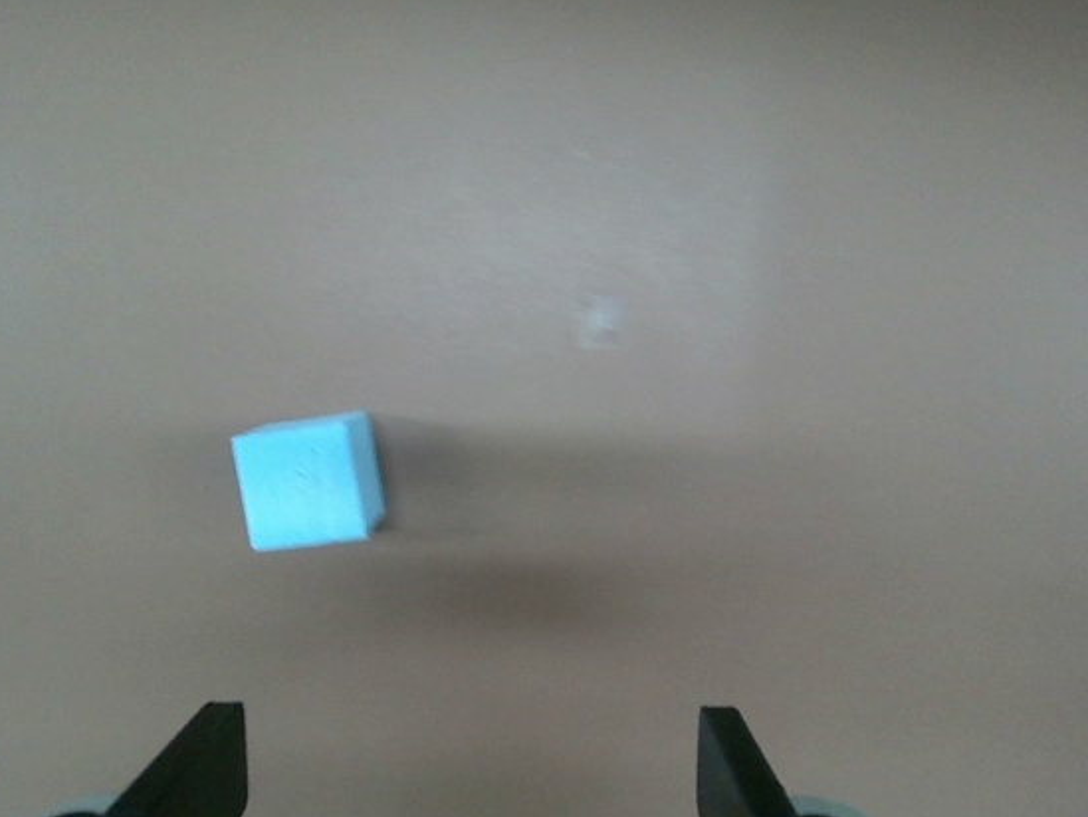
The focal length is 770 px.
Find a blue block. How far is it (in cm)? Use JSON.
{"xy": [308, 472], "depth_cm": 39.7}
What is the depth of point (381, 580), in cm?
45.9
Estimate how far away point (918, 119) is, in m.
0.423
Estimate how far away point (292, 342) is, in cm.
44.2
